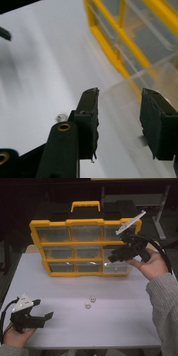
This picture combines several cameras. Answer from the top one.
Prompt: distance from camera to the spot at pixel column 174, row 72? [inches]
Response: Roughly 6.0in

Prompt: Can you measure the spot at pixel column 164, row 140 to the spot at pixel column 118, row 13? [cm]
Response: Roughly 23.2cm

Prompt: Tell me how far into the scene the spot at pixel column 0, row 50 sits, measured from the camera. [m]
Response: Roughly 0.449m

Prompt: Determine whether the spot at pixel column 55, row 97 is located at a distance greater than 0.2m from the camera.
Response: Yes

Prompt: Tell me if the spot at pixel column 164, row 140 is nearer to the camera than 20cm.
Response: Yes

